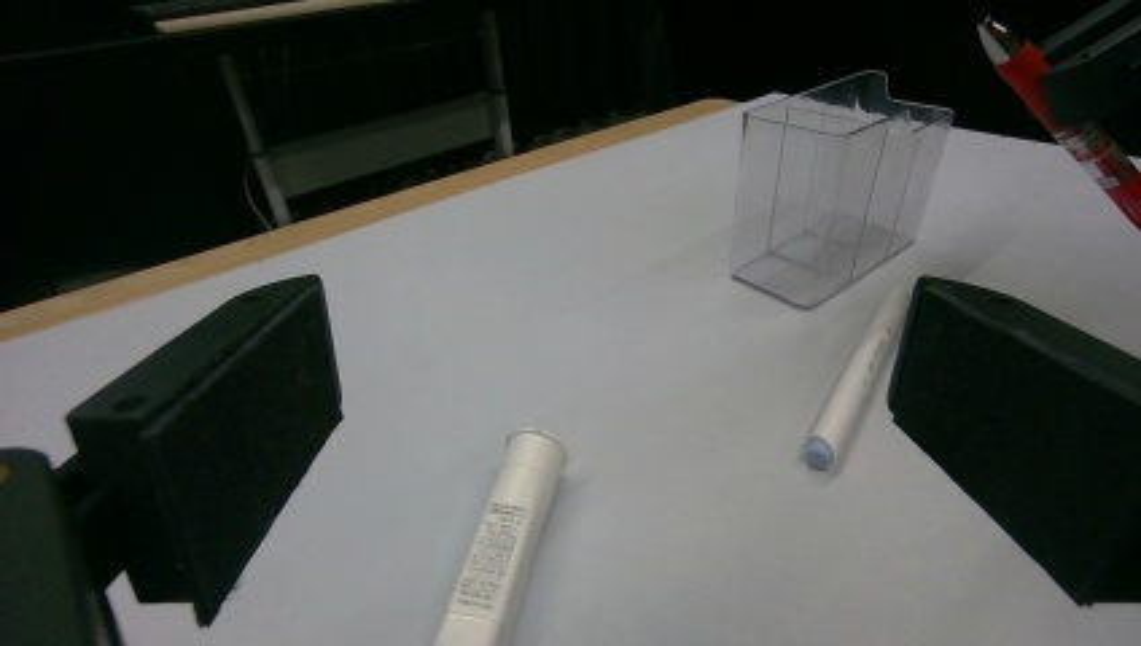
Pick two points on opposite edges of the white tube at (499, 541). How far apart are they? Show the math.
Real size ≈ 2.1 cm
Opposite edges: (476, 533), (532, 553)
Size in pixels = √((532 - 476)² + (553 - 533)²) = 59 px
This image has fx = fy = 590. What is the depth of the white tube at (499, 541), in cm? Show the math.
Depth = focal length × real size / size in pixels = 590 × 2.1 / 59 = 21.0 cm
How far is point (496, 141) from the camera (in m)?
1.989
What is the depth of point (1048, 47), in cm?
21.2
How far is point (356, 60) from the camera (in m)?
1.927
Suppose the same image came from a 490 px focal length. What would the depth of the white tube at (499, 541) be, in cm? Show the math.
Depth = focal length × real size / size in pixels = 490 × 2.1 / 59 = 17.4 cm
